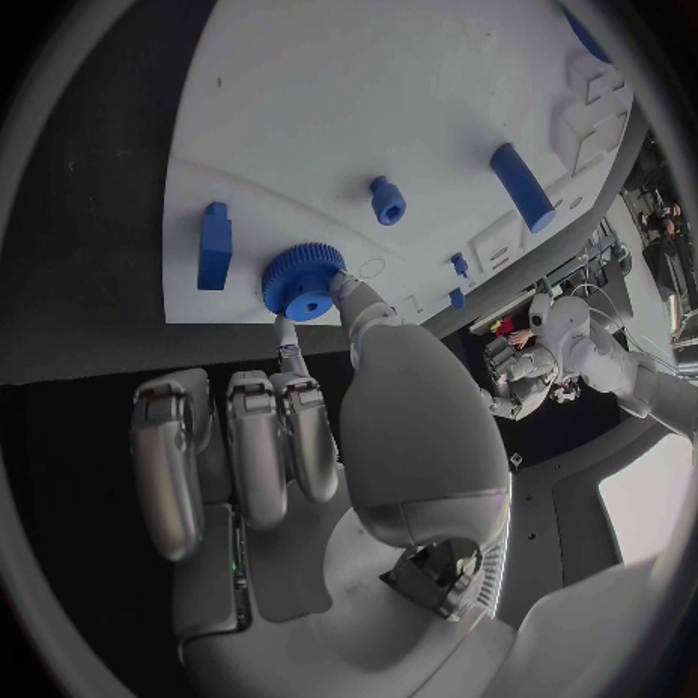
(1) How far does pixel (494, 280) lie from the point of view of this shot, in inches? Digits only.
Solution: 12.5
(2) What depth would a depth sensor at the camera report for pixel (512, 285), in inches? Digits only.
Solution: 15.8
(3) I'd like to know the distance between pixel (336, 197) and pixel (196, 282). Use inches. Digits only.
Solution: 3.5
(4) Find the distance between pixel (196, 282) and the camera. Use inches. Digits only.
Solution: 3.8
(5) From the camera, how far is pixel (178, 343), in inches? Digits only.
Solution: 5.6
